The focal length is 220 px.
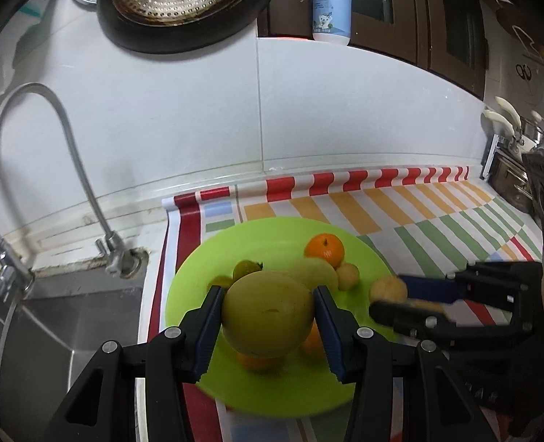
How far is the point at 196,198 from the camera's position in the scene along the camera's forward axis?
1.004ft

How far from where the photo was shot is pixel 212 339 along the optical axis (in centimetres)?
8.7

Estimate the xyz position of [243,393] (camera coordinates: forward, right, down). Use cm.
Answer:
(12.3, -2.0, 12.2)

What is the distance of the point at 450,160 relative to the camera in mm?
426

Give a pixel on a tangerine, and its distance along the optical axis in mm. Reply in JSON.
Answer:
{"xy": [324, 251], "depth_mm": 212}

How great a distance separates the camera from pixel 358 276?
20.4cm

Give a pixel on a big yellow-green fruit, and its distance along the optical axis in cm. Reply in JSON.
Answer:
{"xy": [267, 313], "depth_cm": 9.5}

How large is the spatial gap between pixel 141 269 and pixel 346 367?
0.279 m

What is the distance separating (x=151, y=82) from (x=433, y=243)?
446 millimetres

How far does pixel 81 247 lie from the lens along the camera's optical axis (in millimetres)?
276

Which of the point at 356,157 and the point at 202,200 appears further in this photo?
the point at 356,157

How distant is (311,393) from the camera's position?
123 mm

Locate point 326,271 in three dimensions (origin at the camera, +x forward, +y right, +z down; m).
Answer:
(0.183, 0.047, 0.043)

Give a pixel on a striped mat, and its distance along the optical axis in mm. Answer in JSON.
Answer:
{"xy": [434, 219], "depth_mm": 310}

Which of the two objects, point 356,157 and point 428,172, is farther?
point 428,172

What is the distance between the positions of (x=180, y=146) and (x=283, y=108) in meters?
0.154

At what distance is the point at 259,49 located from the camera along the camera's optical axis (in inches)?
9.05

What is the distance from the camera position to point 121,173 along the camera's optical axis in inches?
10.84

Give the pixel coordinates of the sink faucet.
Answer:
[72, 142]

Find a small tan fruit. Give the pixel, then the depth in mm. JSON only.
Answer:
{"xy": [348, 276], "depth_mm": 199}

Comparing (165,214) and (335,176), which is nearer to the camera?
(165,214)

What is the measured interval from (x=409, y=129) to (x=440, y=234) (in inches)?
8.55

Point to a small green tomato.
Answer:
[246, 268]
